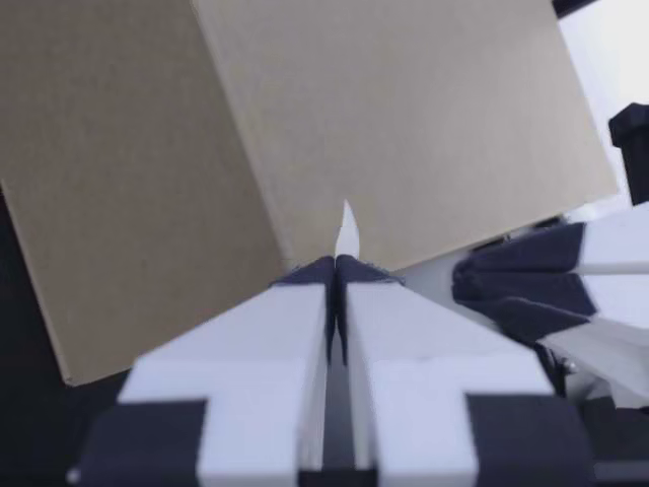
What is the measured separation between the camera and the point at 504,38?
378 millimetres

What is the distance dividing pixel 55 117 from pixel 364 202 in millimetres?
107

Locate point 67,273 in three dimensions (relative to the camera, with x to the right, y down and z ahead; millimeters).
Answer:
(-97, 12, 226)

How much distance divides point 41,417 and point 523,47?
33.7 centimetres

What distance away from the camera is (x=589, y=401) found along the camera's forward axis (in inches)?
21.87

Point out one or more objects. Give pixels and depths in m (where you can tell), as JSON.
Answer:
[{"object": "tape", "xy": [345, 228]}, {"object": "box", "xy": [385, 113], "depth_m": 0.236}]

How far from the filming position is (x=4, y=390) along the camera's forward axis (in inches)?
8.55

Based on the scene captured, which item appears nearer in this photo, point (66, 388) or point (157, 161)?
point (157, 161)

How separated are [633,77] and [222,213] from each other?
694 millimetres

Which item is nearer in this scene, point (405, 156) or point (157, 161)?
point (157, 161)

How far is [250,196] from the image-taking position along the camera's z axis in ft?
0.561

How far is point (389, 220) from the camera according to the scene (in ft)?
0.708

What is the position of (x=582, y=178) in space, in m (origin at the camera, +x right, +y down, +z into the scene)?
(0.153, -0.040, 0.416)

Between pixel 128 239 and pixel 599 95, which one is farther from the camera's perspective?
pixel 599 95

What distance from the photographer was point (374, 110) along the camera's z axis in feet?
0.756

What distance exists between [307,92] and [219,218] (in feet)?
0.168

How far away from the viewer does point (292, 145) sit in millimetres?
186

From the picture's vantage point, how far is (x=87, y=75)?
0.661ft
